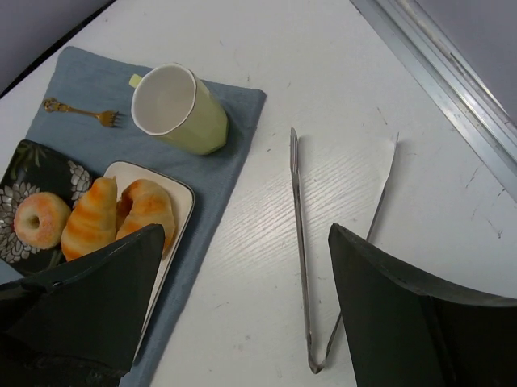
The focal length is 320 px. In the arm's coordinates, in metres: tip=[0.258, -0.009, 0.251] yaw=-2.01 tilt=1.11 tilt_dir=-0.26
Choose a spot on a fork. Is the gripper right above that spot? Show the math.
Fork: pixel (108, 117)
Spot straight below the gripper: (321, 250)
Error right in the picture ~ -0.329 m
Error up in the picture ~ 0.210 m
Picture right, in the arm's axes = (cos(yaw), sin(yaw)) = (cos(-2.01), sin(-2.01)) = (-0.425, -0.905)
Picture up, in the arm's axes = (-sin(yaw), cos(yaw)) = (0.905, -0.425)
Move = error right * picture right + error up * picture up = -0.329 * (-0.425, -0.905) + 0.210 * (0.905, -0.425) = (0.330, 0.208) m
New position = tip + move = (0.258, -0.009) + (0.330, 0.208) = (0.588, 0.199) m
Distance to move = sqrt(0.330**2 + 0.208**2) = 0.390 m
Lined up (within 0.02 m)? 0.390 >= 0.02, so no
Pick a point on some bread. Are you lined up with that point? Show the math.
Bread: pixel (89, 231)
Spot straight below the gripper: (321, 250)
Error right in the picture ~ -0.272 m
Error up in the picture ~ 0.020 m
Picture right, in the arm's axes = (cos(yaw), sin(yaw)) = (cos(-2.01), sin(-2.01)) = (-0.425, -0.905)
Picture up, in the arm's axes = (-sin(yaw), cos(yaw)) = (0.905, -0.425)
Move = error right * picture right + error up * picture up = -0.272 * (-0.425, -0.905) + 0.020 * (0.905, -0.425) = (0.134, 0.238) m
New position = tip + move = (0.258, -0.009) + (0.134, 0.238) = (0.392, 0.229) m
Distance to move = sqrt(0.134**2 + 0.238**2) = 0.273 m
Lined up (within 0.02 m)? 0.273 >= 0.02, so no
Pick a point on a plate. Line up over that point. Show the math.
Plate: pixel (126, 172)
Spot straight below the gripper: (321, 250)
Error right in the picture ~ -0.264 m
Error up in the picture ~ 0.107 m
Picture right, in the arm's axes = (cos(yaw), sin(yaw)) = (cos(-2.01), sin(-2.01)) = (-0.425, -0.905)
Picture up, in the arm's axes = (-sin(yaw), cos(yaw)) = (0.905, -0.425)
Move = error right * picture right + error up * picture up = -0.264 * (-0.425, -0.905) + 0.107 * (0.905, -0.425) = (0.209, 0.193) m
New position = tip + move = (0.258, -0.009) + (0.209, 0.193) = (0.467, 0.184) m
Distance to move = sqrt(0.209**2 + 0.193**2) = 0.284 m
Lined up before moving (within 0.02 m)? 0.284 >= 0.02, so no
